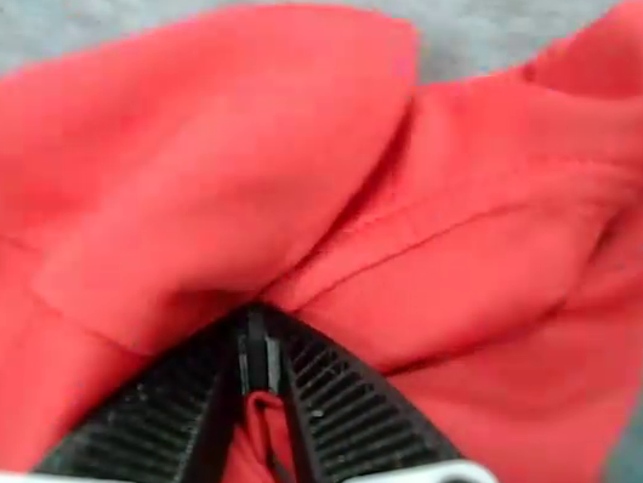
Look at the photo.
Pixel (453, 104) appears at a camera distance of 13 cm.
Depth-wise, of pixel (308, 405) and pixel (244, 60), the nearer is pixel (308, 405).
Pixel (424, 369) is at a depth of 12 cm.
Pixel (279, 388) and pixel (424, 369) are 3 cm apart.
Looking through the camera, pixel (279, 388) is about 11 cm away.
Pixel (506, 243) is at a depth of 12 cm.
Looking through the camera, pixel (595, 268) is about 13 cm away.
